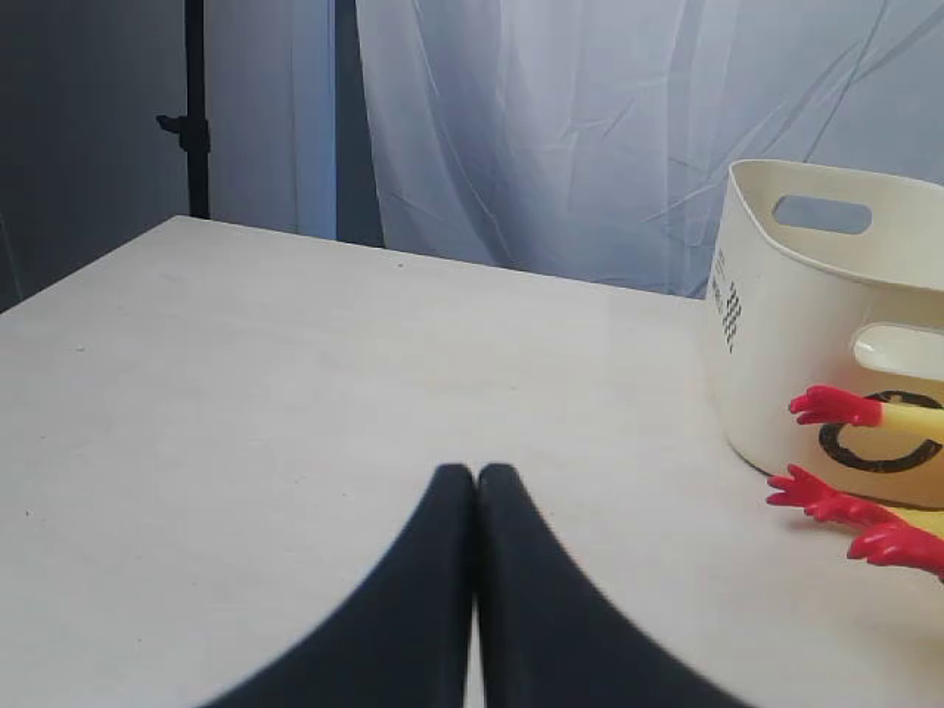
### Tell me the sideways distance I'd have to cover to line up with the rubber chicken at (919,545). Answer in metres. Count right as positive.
+0.177

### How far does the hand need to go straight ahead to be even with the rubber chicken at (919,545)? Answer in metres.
0.141

